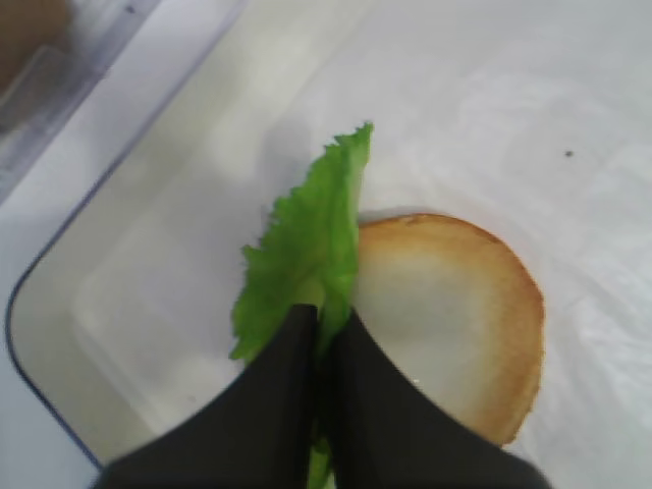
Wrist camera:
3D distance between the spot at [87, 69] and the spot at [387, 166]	14.9cm.
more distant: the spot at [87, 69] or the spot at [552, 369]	The spot at [87, 69].
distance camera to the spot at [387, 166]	19.6cm.
